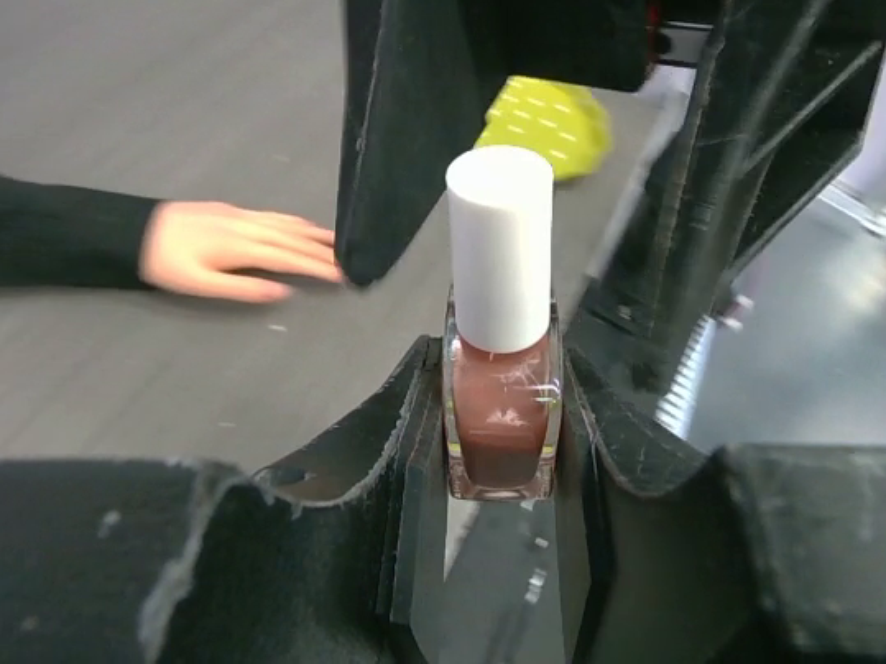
> Imagine someone sliding the black sleeve @ (55, 235) over to the bottle @ (503, 359). Right or left, in the image?
Right
> From what you can see, is the bottle @ (503, 359) too wide to fit between fingers opened to 0.039 metres? (yes/no)
No
> Which way along the image's horizontal axis does the white cap @ (500, 186) need to go to meet the black sleeve @ (55, 235)? Reply with left or right.
Left
> Which way does the bottle @ (503, 359) have to go in the picture to reach the white cap @ (500, 186)? Up or down?
Up
> would the black sleeve @ (55, 235) travel farther from the camera or closer to it on its way to the white cap @ (500, 186)?
Closer
> Please say whether the white cap @ (500, 186) is too wide for gripper fingers that open to 0.037 metres. (yes/no)
No
> To get the bottle @ (503, 359) to the black sleeve @ (55, 235), which way does it have to go in the frame: down or up?
Up
> In this wrist-camera image, is the black sleeve @ (55, 235) farther from the camera than the bottle @ (503, 359) or closer to it?
Farther
